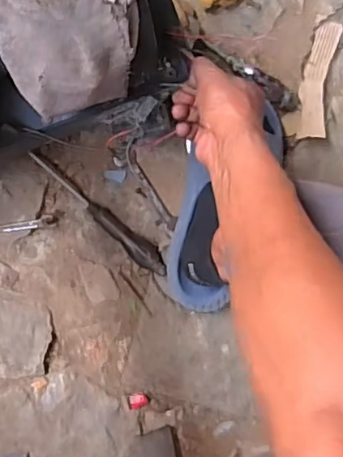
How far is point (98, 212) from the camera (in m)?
0.729
